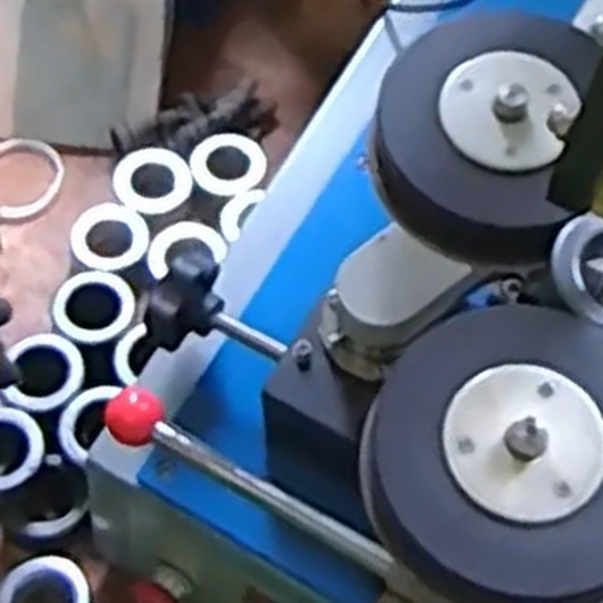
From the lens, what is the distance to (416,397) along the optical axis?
560 millimetres

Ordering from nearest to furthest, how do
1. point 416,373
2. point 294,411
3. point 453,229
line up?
point 416,373, point 453,229, point 294,411

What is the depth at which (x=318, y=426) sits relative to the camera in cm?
72.7

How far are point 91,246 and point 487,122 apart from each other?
1.670 ft

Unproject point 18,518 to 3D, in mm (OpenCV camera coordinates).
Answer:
(-216, 165, 927)

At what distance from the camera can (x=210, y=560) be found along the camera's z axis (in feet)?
2.763

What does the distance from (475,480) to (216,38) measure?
2.460ft

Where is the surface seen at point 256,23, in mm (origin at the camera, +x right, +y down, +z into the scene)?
(-45, -282, 1211)

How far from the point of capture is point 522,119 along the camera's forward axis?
1.997ft

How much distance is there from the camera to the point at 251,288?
825 mm

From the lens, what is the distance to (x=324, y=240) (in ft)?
2.706

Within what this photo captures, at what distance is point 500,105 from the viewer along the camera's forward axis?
2.007 feet

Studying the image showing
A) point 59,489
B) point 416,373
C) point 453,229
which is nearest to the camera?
point 416,373

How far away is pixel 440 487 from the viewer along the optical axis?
54.3 centimetres

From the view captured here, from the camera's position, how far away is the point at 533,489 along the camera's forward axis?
532mm

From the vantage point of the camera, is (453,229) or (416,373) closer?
(416,373)

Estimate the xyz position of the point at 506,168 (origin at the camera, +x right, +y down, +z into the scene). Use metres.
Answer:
(0.102, -0.066, 0.607)

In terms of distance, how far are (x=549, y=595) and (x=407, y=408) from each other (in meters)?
0.100

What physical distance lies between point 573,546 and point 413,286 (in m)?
0.206

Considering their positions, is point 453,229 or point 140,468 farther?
point 140,468

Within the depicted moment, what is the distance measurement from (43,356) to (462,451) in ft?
1.567

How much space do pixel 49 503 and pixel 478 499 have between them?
484 millimetres
